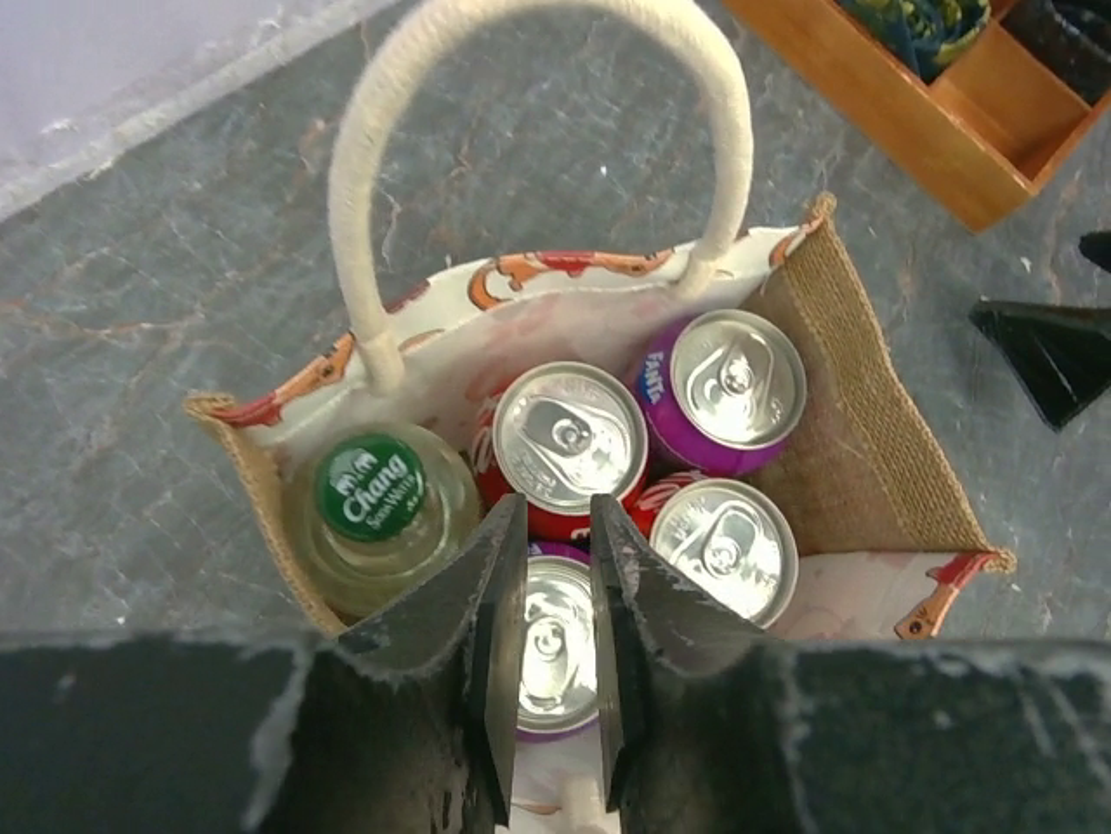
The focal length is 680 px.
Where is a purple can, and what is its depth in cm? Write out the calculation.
Location: (552, 635)
Endpoints: (558, 558), (558, 734)
Size in pixels = 734 - 558 = 176 px
True size ≈ 5.2 cm
Depth = focal length · true size / size in pixels = 680 · 5.2 / 176 = 20.1 cm
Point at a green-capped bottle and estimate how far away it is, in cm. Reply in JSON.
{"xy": [370, 492], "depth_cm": 16.1}
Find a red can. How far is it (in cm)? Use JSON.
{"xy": [568, 435], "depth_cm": 23.3}
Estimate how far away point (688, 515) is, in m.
0.23
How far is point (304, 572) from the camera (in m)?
0.17
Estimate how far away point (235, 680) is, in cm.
3.4
